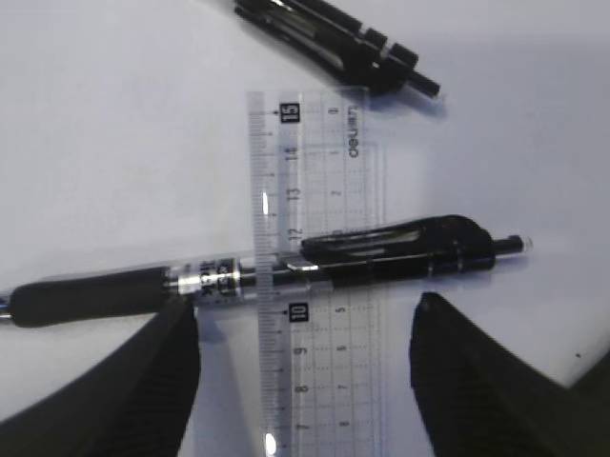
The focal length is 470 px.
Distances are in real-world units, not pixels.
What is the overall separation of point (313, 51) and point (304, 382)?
9.0 cm

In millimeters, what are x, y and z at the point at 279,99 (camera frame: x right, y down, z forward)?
(-8, -31, 130)

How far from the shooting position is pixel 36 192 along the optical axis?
0.128 meters

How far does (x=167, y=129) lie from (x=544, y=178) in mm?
106

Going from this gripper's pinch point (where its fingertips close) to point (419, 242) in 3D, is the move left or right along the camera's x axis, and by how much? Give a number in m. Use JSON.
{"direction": "right", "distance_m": 0.031}

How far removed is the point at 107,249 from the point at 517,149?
0.117 metres

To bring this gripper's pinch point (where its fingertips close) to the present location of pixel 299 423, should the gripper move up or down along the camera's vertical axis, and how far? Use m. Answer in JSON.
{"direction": "down", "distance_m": 0.032}

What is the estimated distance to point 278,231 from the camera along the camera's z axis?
5.04 inches

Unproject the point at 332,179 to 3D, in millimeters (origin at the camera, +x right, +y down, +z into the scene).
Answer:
(7, -9, 130)

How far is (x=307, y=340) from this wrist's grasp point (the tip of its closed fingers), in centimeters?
1.2

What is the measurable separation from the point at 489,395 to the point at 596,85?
0.102 m

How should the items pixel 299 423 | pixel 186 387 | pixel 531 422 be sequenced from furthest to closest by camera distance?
pixel 299 423 > pixel 186 387 > pixel 531 422

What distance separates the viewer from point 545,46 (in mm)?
133

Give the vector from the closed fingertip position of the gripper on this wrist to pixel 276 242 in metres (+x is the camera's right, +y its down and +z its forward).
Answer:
(-0.007, -0.017, 0.006)

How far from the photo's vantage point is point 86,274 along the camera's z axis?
12.8 centimetres

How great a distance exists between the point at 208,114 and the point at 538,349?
0.369 feet

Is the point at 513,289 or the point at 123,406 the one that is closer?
the point at 123,406

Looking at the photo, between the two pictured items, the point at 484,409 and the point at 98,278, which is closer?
the point at 484,409

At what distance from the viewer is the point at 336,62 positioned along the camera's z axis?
0.124 metres

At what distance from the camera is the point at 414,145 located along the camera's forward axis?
131 millimetres

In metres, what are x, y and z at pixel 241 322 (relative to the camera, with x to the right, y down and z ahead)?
(-0.018, 0.031, 0.129)

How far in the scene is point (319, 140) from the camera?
0.130 meters

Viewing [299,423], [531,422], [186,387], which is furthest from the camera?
[299,423]

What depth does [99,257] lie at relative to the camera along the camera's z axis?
0.128 metres

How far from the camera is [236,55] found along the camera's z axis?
0.131m

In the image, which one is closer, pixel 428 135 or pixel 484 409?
pixel 484 409

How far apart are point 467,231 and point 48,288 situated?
0.108 meters
